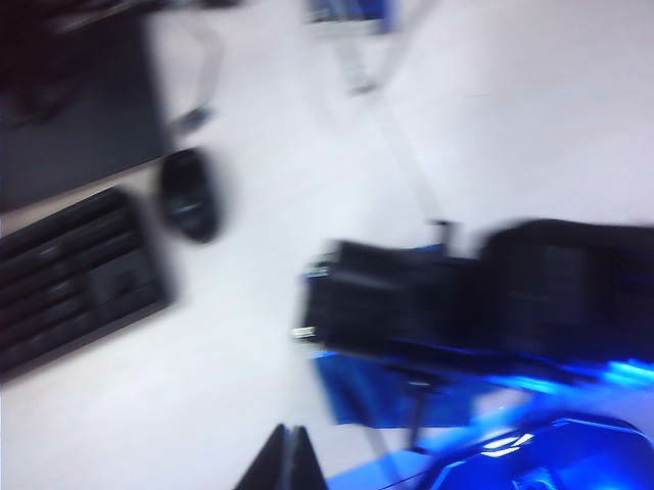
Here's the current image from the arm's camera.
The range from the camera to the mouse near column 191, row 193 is 19 inches.
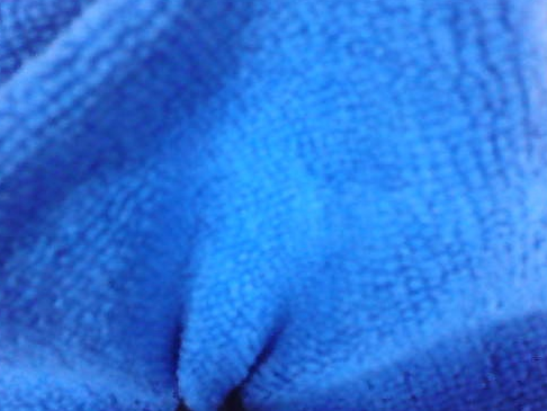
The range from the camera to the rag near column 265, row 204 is 3 inches.
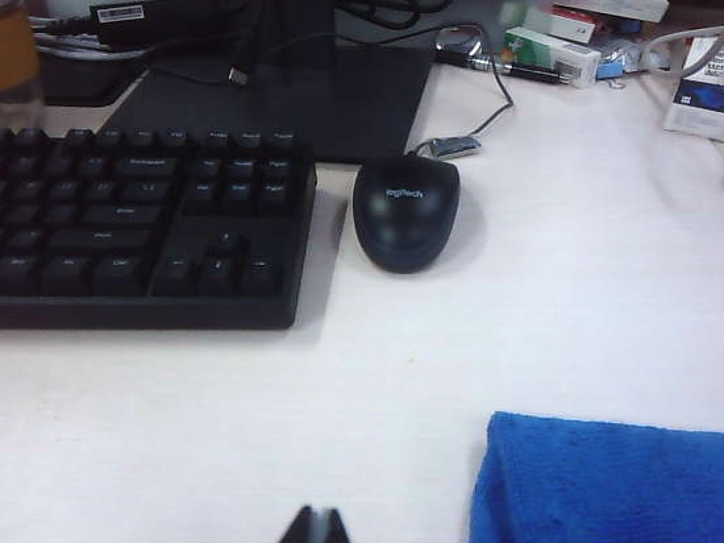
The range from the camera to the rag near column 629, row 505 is 8 inches.
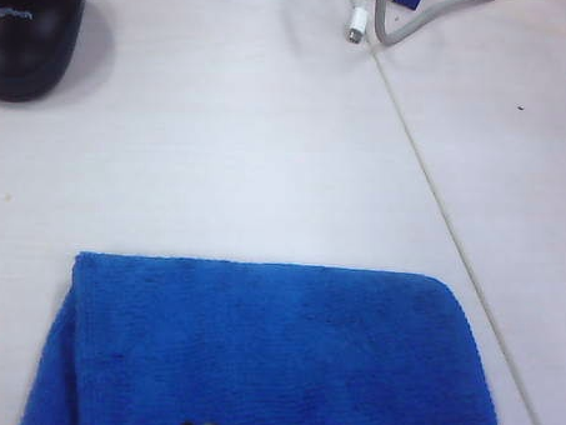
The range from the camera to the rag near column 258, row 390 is 8 inches.
